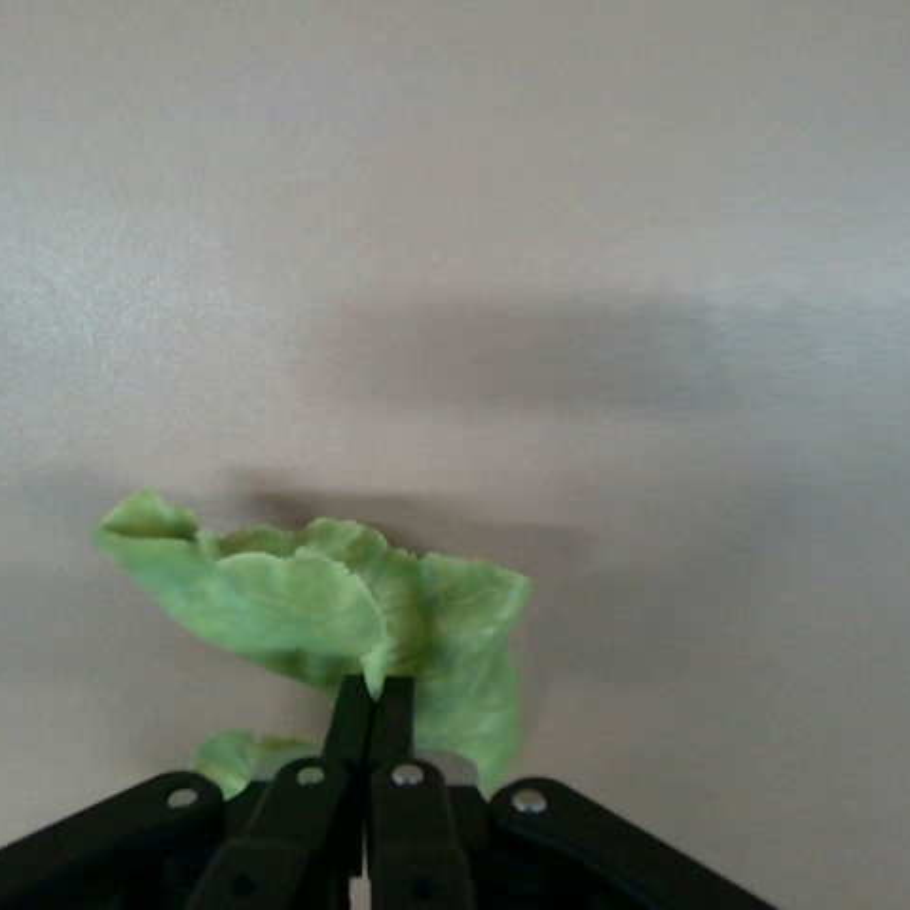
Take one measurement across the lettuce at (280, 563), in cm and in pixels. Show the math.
Actual size ≈ 10.1 cm
Edges: (145, 491), (516, 689)
Apparent size = sqrt((516 - 145)^2 + (689 - 491)^2) = 421 px
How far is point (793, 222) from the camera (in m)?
0.214
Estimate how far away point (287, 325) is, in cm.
21.0
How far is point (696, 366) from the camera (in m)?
0.220
